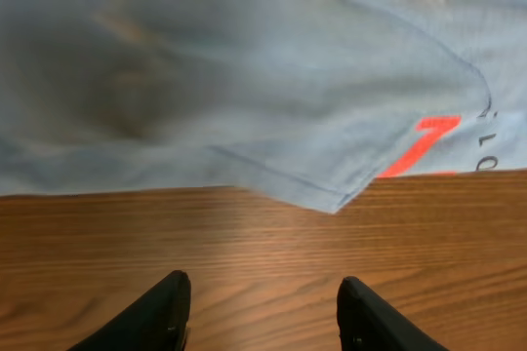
Looking down the gripper's axis, the fingertips are behind the gray garment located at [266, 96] by 3.2 in.
Pointing the fingers straight at the gray garment calls for a shift of 0.0 in to the right and 1.6 in up.
